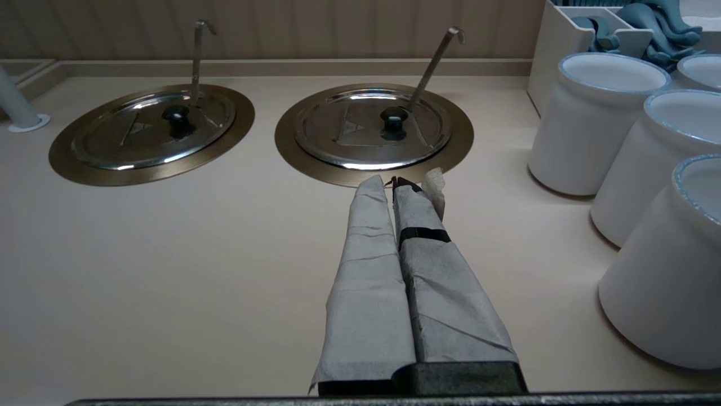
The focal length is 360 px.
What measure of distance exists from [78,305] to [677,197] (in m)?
0.49

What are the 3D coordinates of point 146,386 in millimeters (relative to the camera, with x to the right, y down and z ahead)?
(-170, 142, 280)

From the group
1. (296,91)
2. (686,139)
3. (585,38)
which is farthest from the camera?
(296,91)

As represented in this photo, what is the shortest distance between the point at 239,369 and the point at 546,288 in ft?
0.92

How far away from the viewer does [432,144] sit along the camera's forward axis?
502mm

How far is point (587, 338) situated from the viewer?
0.987 ft

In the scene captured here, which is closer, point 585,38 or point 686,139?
point 686,139

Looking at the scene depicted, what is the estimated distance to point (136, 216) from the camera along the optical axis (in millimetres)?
414

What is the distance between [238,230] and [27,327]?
0.20m

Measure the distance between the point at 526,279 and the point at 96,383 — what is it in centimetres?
37.8

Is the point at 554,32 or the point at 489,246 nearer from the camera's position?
the point at 489,246

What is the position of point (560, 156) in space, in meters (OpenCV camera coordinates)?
(0.221, -0.054, 0.406)

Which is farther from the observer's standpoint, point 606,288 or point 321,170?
point 321,170

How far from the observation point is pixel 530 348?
297 millimetres

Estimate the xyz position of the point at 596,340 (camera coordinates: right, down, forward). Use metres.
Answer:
(0.194, 0.114, 0.299)

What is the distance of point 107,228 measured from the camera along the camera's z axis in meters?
0.40

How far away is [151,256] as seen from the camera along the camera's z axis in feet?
1.21

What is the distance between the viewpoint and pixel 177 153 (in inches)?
19.83

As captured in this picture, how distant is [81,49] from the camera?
0.72 meters

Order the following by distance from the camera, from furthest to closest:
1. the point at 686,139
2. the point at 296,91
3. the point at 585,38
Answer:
1. the point at 296,91
2. the point at 585,38
3. the point at 686,139

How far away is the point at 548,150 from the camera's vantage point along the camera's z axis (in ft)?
1.36

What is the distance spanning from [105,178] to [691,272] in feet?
1.98

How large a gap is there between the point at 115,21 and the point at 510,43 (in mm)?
745
